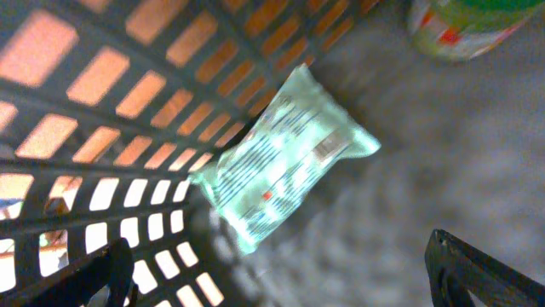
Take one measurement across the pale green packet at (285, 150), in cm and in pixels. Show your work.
Real size: about 11.8 cm
Edges: (214, 208), (340, 106)
Size in pixels = sqrt((340 - 214)^2 + (208 - 106)^2) = 162 px
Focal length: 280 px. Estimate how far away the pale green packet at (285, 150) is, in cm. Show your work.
Depth = focal length * real size / size in pixels = 280 * 11.8 / 162 = 20.4 cm
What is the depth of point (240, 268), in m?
0.23
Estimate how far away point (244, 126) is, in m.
0.22
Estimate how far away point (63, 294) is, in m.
0.07
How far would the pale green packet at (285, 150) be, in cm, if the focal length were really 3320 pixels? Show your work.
Depth = focal length * real size / size in pixels = 3320 * 11.8 / 162 = 241.8 cm
